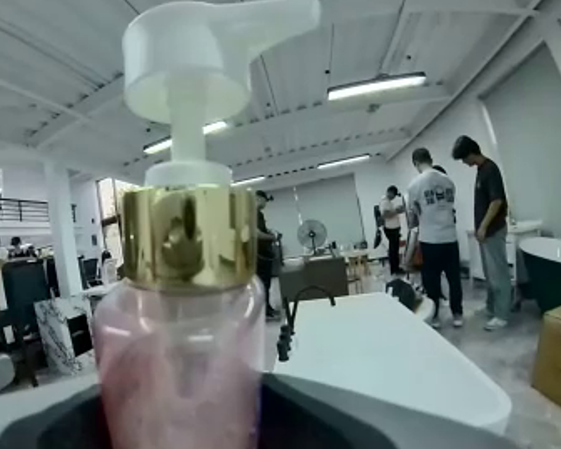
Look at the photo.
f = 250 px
> Could you estimate how far the surface at (x=44, y=35) is from the camera? Use m.
Roughly 1.12 meters
> Could you check if the surface at (x=324, y=351) is closer to the camera than 3 meters? Write 1 for yes and 0 for no.
1
> Figure out the depth difference between the surface at (x=40, y=267) and the closer surface at (x=301, y=316)
Use m.
Roughly 0.49 meters
> The surface at (x=50, y=217) is how far from the camera? Use m.
Roughly 2.37 meters
> need distance the surface at (x=40, y=267) to the surface at (x=44, y=35)
Use m.
Roughly 2.63 meters
> Of the surface at (x=262, y=149) and the surface at (x=289, y=329), is the latter farther from the camera? Write 1 for yes and 0 for no.
0
> How far is the surface at (x=324, y=351) from the surface at (x=262, y=149)? Use m.
Roughly 4.53 meters
